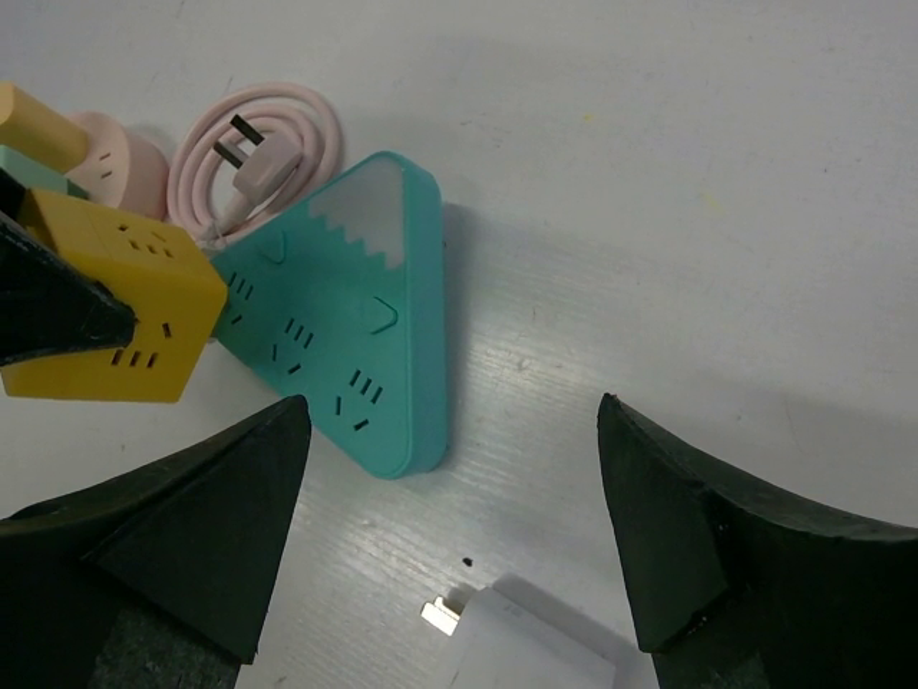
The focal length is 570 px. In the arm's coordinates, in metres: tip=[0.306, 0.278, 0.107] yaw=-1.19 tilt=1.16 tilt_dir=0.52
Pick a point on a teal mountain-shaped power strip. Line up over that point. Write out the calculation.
Teal mountain-shaped power strip: at (333, 315)
Going straight down, the gripper lands at: (531, 443)
Error right in the image ≈ -0.074 m
Error up in the image ≈ 0.051 m
Image right, in the arm's axes = (cos(yaw), sin(yaw)) = (cos(-1.19), sin(-1.19)) = (0.372, -0.928)
Image up, in the arm's axes = (-sin(yaw), cos(yaw)) = (0.928, 0.372)
Move = error right × image right + error up × image up = -0.074 × (0.372, -0.928) + 0.051 × (0.928, 0.372) = (0.020, 0.088) m
Target = tip + move = (0.306, 0.278) + (0.020, 0.088) = (0.326, 0.366) m
Length of the move = √(0.020² + 0.088²) = 0.090 m
Lined up before the move (within 0.02 m)? 0.090 ≥ 0.02, so no
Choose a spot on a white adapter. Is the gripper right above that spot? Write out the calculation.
White adapter: at (502, 646)
Going straight down, the gripper lands at: (531, 443)
Error right in the image ≈ -0.005 m
Error up in the image ≈ -0.072 m
Image right, in the arm's axes = (cos(yaw), sin(yaw)) = (cos(-1.19), sin(-1.19)) = (0.372, -0.928)
Image up, in the arm's axes = (-sin(yaw), cos(yaw)) = (0.928, 0.372)
Move = error right × image right + error up × image up = -0.005 × (0.372, -0.928) + (-0.072) × (0.928, 0.372) = (-0.069, -0.022) m
Target = tip + move = (0.306, 0.278) + (-0.069, -0.022) = (0.237, 0.256) m
Length of the move = √((-0.069)² + (-0.022)²) = 0.072 m
Lined up (within 0.02 m)? 0.072 ≥ 0.02, so no
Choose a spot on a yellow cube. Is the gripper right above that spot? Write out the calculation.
Yellow cube: at (148, 261)
Going straight down, the gripper lands at: (531, 443)
Error right in the image ≈ -0.120 m
Error up in the image ≈ 0.060 m
Image right, in the arm's axes = (cos(yaw), sin(yaw)) = (cos(-1.19), sin(-1.19)) = (0.372, -0.928)
Image up, in the arm's axes = (-sin(yaw), cos(yaw)) = (0.928, 0.372)
Move = error right × image right + error up × image up = -0.120 × (0.372, -0.928) + 0.060 × (0.928, 0.372) = (0.011, 0.134) m
Target = tip + move = (0.306, 0.278) + (0.011, 0.134) = (0.317, 0.412) m
Length of the move = √(0.011² + 0.134²) = 0.134 m
Lined up (within 0.02 m)? 0.134 ≥ 0.02, so no
